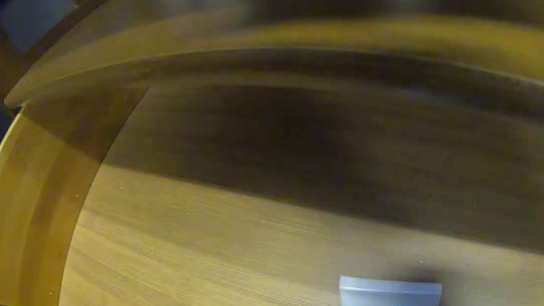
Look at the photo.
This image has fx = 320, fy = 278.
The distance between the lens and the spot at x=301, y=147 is 19.0 cm.
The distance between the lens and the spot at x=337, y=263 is 14.5 cm.
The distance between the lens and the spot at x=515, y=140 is 15.2 cm.
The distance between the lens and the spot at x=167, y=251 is 18.1 cm.
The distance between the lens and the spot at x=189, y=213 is 19.0 cm.
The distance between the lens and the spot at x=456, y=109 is 17.5 cm.
